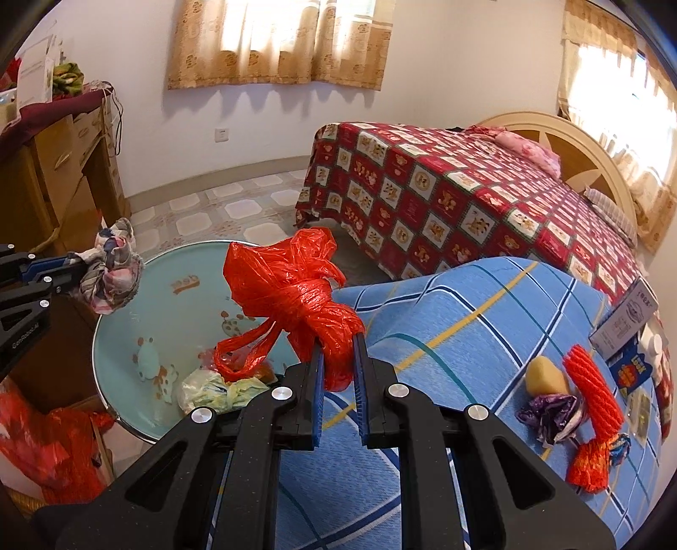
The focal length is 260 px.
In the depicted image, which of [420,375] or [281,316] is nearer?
[281,316]

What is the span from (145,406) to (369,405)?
0.280 metres

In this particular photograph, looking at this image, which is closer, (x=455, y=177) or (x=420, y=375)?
(x=420, y=375)

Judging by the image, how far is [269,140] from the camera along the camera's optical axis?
1582 millimetres

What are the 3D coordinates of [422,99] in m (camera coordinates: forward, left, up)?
(2.081, -0.878, 1.793)

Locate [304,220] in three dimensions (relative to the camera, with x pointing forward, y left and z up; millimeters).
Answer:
(1266, 147, 284)

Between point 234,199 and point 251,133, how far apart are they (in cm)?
47.6

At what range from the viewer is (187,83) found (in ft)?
3.013

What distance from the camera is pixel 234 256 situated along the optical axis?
122 mm

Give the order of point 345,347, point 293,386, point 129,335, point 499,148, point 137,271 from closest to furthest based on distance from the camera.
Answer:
point 293,386, point 345,347, point 137,271, point 129,335, point 499,148

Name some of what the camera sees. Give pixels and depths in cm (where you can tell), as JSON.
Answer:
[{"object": "blue checked cloth", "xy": [465, 313], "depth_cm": 23.0}, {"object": "knotted red plastic bag", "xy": [296, 292], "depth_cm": 11.6}, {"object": "red patterned cover", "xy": [444, 191], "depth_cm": 63.3}, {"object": "purple wrapper", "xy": [554, 415]}]

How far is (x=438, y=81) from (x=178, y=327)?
300.5cm

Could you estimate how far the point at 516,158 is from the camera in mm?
1355

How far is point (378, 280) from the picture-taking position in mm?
1119

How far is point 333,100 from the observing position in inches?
64.02

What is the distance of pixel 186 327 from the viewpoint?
0.313 m

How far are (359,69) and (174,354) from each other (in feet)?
6.727

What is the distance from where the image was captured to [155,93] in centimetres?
88.4
